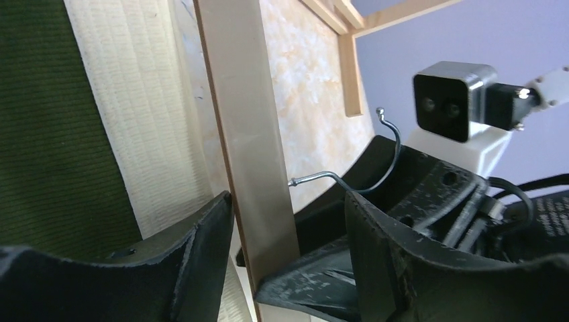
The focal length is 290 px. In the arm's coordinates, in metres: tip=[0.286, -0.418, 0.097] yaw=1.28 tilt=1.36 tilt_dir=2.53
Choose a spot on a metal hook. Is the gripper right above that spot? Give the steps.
Metal hook: at (301, 179)
Spot straight below the gripper: (191, 211)
Gap right in the image ≈ 0.122 m
Gap up in the image ≈ 0.048 m
Image right, in the arm's axes = (cos(yaw), sin(yaw)) = (cos(1.28), sin(1.28)) = (0.287, 0.958)
Image up, in the arm's axes = (-sin(yaw), cos(yaw)) = (-0.958, 0.287)
Move = gap right * image right + gap up * image up = 0.122 * (0.287, 0.958) + 0.048 * (-0.958, 0.287) = (-0.011, 0.131) m
New position = tip + move = (0.286, -0.418) + (-0.011, 0.131) = (0.275, -0.287) m
Distance to move = sqrt((-0.011)^2 + 0.131^2) = 0.131 m
Lined up (within 0.02 m)? 0.131 >= 0.02, so no
